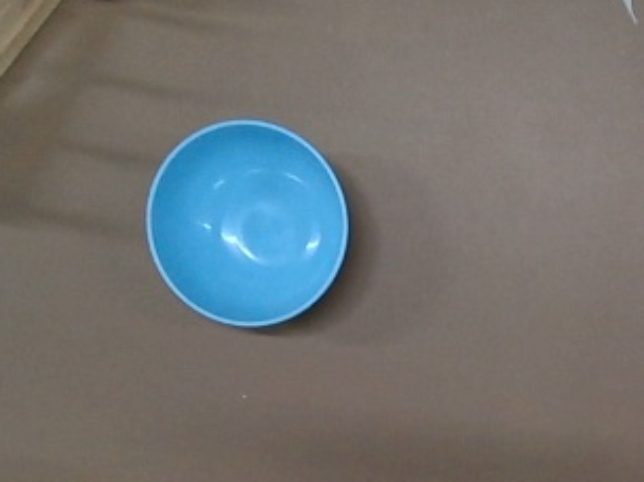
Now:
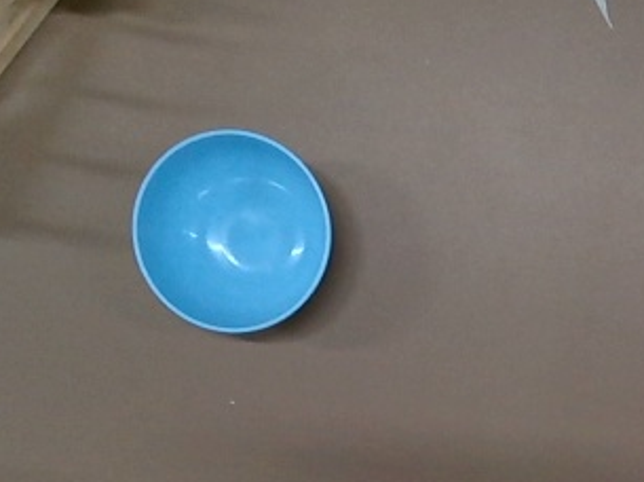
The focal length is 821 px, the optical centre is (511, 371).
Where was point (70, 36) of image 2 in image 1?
[85, 22]
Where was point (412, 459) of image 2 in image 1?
[425, 457]
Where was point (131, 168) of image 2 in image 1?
[146, 156]
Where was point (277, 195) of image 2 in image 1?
[294, 187]
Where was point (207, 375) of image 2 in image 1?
[219, 368]
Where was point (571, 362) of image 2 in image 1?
[587, 362]
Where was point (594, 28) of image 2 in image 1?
[618, 23]
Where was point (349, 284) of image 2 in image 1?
[364, 278]
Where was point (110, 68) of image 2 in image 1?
[126, 55]
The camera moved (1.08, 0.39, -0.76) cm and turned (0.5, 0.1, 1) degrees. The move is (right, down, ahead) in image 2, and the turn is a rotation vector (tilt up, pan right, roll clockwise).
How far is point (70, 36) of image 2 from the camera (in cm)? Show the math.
In image 1: (85, 22)
Lens distortion: small
With the camera's turn undone = (85, 22) rotated by (-0.5, -0.1, -1) degrees = (79, 38)
Parallax in x = 79 − 70 = 9 px, too small to triangulate
Depth by eye ≈ 58.5 cm
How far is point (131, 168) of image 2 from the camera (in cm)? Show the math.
In image 1: (146, 156)
Lens distortion: small
With the camera's turn undone = (146, 156) rotated by (-0.5, -0.1, -1) degrees = (141, 170)
Parallax in x = 141 − 131 = 10 px
Pixels from centre = 141 − 511 = -370 px
Depth = (focal length × move right − pixels from centre × move ahead) ÷ parallax = (821 × 1.08 − (-370) × (-0.76)) ÷ 10 = (886.68 − 281.2) ÷ 10 = 605.48 ÷ 10 = 60.5 cm
